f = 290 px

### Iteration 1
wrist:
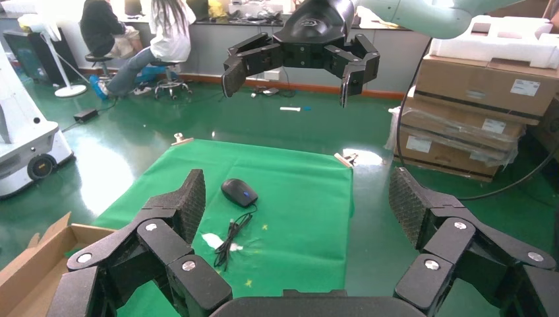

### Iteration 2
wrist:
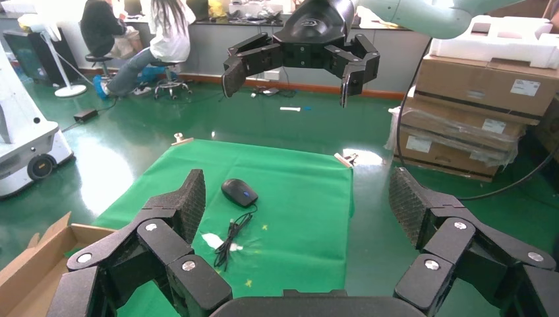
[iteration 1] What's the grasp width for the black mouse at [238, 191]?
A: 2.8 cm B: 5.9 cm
B
